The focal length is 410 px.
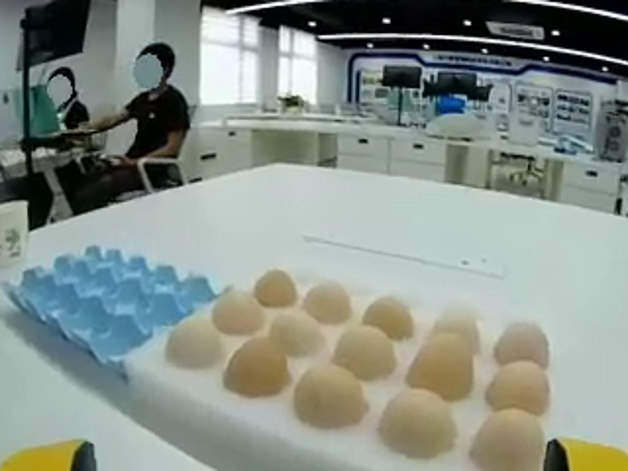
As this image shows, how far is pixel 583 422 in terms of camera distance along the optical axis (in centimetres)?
23.8

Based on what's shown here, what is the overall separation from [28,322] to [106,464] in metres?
0.232

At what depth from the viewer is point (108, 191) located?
6.880ft

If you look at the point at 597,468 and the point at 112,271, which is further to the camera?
the point at 112,271

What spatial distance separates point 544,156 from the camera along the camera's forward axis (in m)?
2.502

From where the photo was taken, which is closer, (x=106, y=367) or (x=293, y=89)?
(x=106, y=367)

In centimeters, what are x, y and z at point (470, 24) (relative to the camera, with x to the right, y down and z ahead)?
(244.4, -337.4, 564.3)

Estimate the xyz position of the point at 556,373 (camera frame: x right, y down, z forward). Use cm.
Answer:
(20.9, 11.7, 30.0)

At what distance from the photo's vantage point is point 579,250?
0.602m

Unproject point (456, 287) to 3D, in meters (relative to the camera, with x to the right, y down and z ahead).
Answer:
(0.168, 0.061, 0.469)

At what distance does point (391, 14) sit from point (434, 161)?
4419 millimetres

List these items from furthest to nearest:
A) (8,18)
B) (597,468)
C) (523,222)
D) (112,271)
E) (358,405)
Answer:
(8,18), (523,222), (112,271), (358,405), (597,468)

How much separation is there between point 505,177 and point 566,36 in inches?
108.34

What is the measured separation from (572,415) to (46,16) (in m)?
2.153

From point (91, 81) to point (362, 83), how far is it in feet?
13.799

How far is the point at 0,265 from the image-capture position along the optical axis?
0.488 m

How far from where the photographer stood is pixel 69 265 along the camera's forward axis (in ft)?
1.390

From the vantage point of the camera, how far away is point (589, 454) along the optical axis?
80mm

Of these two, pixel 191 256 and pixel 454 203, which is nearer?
pixel 191 256

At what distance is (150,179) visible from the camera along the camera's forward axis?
2174 millimetres

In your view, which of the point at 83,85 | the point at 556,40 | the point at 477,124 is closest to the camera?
the point at 477,124

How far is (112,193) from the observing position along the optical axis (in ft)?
6.910

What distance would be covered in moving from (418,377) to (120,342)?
0.224 meters
